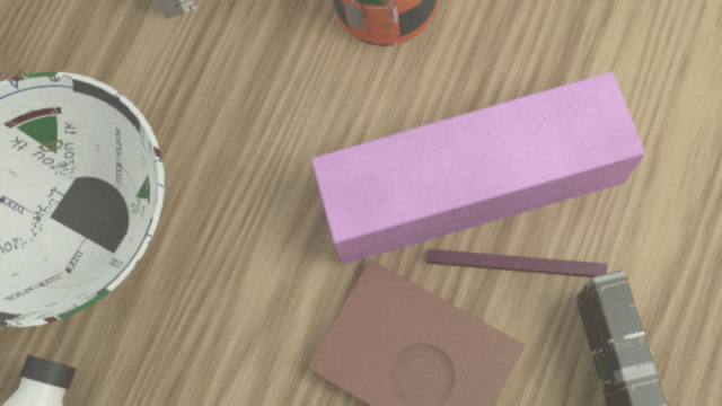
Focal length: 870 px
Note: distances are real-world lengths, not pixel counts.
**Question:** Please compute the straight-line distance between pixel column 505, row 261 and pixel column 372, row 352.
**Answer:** About 10.2 cm.

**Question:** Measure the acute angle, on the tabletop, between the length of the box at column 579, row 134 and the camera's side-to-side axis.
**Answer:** About 15 degrees.

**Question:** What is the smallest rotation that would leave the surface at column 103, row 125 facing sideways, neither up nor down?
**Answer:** About 31 degrees.

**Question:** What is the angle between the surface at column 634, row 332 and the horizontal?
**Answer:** About 0 degrees.

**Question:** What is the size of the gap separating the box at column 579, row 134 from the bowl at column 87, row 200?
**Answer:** About 8.7 cm.

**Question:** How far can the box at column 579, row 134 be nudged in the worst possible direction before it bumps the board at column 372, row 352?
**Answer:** About 0.4 cm.

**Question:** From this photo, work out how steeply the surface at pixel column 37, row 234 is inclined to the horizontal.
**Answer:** About 1 degree.

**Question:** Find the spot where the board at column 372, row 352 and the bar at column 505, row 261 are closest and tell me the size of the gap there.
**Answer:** About 1.7 cm.

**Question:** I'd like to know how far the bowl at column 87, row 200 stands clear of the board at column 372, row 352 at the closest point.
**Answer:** About 12.2 cm.

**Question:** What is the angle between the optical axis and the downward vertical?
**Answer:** About 17 degrees.

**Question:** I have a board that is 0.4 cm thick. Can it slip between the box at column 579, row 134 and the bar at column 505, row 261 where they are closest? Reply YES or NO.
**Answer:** YES.

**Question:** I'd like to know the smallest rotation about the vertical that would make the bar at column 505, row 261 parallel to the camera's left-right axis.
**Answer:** About 6 degrees.

